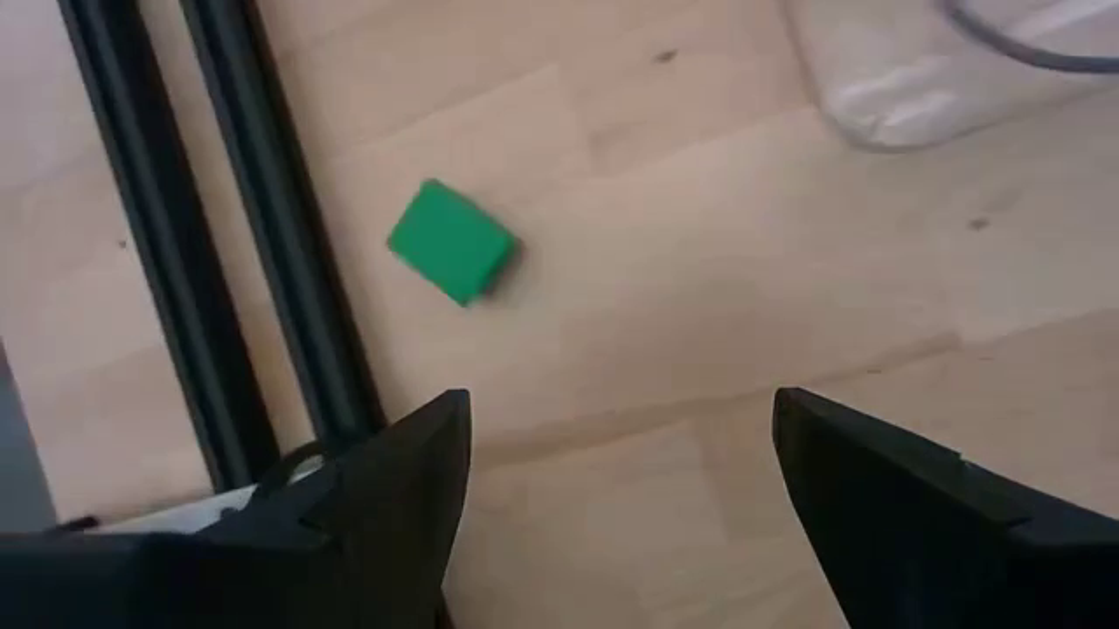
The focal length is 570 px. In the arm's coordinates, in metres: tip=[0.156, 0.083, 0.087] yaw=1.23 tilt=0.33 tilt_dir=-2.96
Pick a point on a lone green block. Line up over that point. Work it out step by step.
Lone green block: at (451, 243)
Going straight down, the gripper lands at: (639, 354)
Error right in the picture ~ -0.067 m
Error up in the picture ~ 0.040 m
Picture right, in the arm's axes = (cos(yaw), sin(yaw)) = (cos(1.23), sin(1.23)) = (0.334, 0.942)
Picture up, in the arm's axes = (-sin(yaw), cos(yaw)) = (-0.942, 0.334)
Move = error right * picture right + error up * picture up = -0.067 * (0.334, 0.942) + 0.040 * (-0.942, 0.334) = (-0.060, -0.050) m
Target = tip + move = (0.156, 0.083) + (-0.060, -0.050) = (0.096, 0.033) m
Length of the move = sqrt((-0.060)**2 + (-0.050)**2) = 0.078 m
Lined up already (within 0.02 m)? 0.078 >= 0.02, so no
